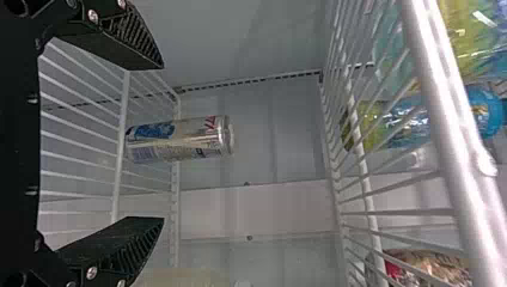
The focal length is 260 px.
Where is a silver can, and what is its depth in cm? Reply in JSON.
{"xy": [190, 139], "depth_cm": 31.4}
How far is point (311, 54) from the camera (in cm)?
41.5
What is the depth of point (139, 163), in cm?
33.9
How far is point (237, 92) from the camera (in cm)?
51.5
